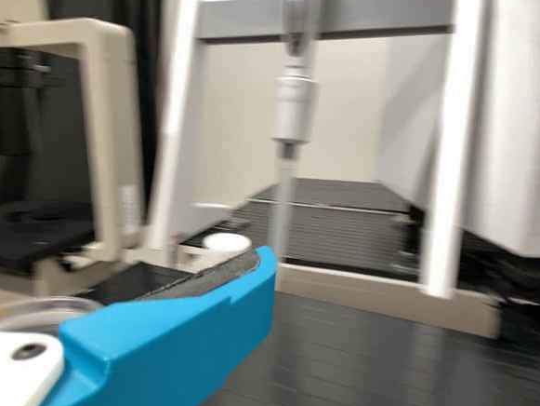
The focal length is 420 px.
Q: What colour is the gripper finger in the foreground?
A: The gripper finger is blue.
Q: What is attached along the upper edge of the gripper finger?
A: A dark, rough-looking pad is on the upper edge of the gripper finger.
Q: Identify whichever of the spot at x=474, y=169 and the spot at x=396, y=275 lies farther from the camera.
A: The spot at x=396, y=275.
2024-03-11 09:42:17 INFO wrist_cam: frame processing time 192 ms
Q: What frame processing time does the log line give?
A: The log line gives a frame processing time of 192 ms.
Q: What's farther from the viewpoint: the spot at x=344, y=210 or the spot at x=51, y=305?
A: The spot at x=344, y=210.
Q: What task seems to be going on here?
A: Possibly lab work with a pipette-like tool
